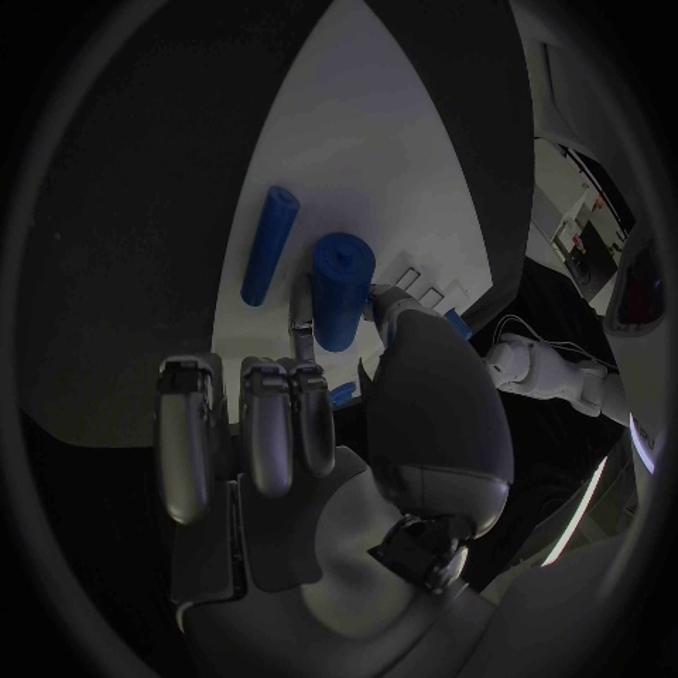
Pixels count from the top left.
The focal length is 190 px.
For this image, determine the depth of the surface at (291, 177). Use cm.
About 7 centimeters
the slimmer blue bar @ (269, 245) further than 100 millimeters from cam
No
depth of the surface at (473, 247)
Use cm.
About 16 centimeters
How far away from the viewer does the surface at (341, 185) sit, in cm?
About 8 centimeters
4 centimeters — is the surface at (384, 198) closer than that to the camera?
No
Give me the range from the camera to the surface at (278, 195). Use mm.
About 67 millimeters
